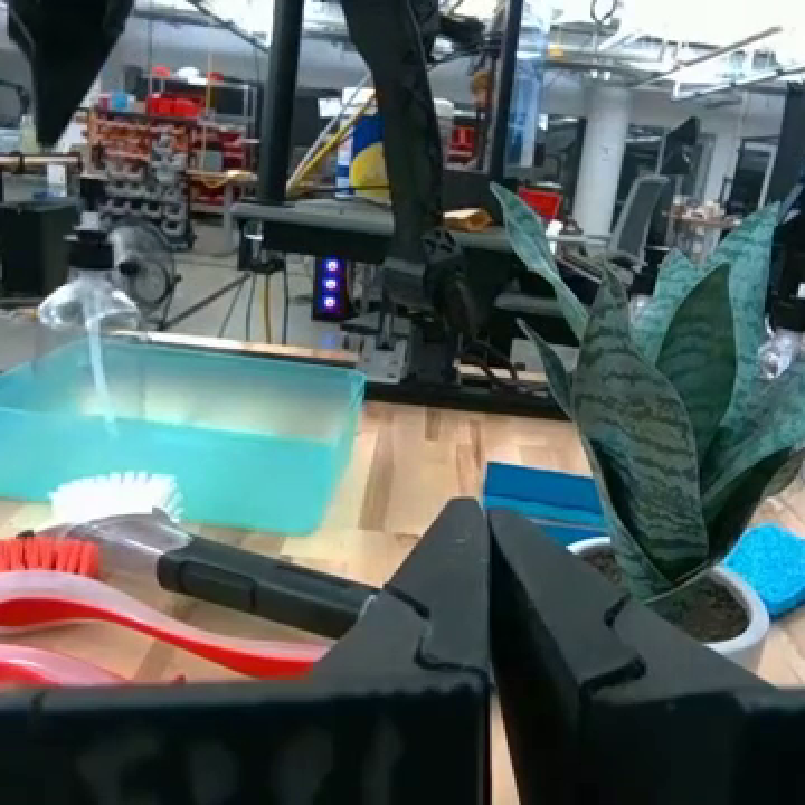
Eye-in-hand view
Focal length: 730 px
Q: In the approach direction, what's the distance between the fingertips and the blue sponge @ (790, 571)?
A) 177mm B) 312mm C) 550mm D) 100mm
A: B
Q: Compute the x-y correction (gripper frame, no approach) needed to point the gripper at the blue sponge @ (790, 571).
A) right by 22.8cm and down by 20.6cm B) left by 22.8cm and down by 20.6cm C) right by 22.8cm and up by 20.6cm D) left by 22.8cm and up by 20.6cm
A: A
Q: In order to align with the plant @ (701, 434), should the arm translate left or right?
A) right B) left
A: A
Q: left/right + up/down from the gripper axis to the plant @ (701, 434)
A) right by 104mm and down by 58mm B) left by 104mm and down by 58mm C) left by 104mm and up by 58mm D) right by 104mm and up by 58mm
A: A
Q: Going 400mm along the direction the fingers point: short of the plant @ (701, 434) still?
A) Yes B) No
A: B
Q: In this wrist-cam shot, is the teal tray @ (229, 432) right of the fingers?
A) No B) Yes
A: A
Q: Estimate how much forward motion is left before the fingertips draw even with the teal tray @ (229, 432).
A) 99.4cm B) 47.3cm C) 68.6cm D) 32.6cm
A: D
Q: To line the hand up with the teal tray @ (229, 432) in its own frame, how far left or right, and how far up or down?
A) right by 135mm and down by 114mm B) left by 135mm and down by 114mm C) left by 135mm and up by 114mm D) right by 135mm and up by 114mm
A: B
